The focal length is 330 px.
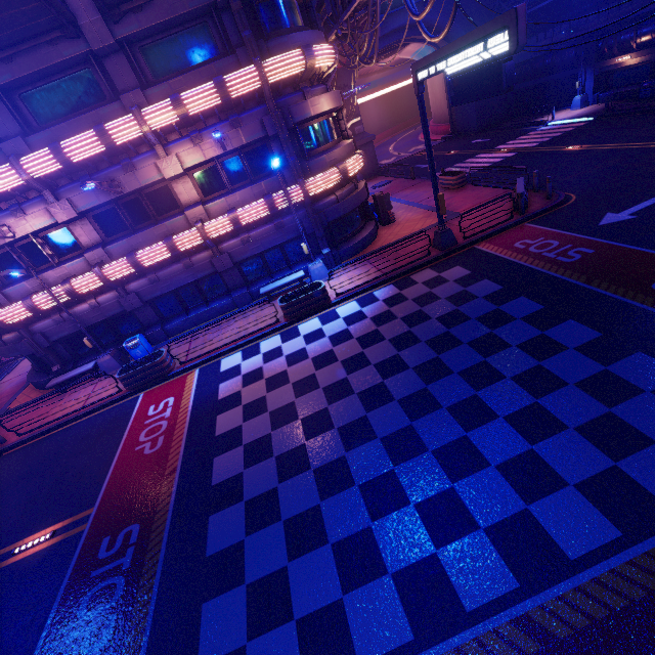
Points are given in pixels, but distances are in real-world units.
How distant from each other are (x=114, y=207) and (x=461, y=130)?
1610 inches

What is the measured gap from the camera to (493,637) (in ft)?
15.5

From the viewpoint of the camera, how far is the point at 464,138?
3828 centimetres

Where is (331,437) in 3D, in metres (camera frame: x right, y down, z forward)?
(0.10, 2.93, 8.73)

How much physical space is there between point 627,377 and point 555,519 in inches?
154

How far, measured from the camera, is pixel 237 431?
10.2 metres

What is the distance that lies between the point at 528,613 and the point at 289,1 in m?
21.2

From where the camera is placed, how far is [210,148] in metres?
14.6

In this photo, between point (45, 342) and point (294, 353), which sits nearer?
point (294, 353)

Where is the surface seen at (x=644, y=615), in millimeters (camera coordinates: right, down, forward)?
(4265, 3880, 4410)

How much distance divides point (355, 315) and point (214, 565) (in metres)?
9.29

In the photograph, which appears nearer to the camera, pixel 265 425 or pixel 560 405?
pixel 560 405

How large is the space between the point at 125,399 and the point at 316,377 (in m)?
9.23

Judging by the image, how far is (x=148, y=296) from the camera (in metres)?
16.7

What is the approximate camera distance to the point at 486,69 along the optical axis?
8.97m

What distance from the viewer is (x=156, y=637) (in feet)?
20.4

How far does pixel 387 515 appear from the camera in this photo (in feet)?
21.7

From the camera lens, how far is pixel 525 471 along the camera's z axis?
6.40 m

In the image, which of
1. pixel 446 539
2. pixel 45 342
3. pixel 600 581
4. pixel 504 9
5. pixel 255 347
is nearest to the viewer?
pixel 600 581

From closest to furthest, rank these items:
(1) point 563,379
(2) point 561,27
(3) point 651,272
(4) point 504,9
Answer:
(1) point 563,379 → (3) point 651,272 → (2) point 561,27 → (4) point 504,9

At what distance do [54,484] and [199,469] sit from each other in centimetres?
596

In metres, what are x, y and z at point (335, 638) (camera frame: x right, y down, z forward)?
(0.12, 5.04, 5.32)

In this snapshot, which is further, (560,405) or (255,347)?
(255,347)
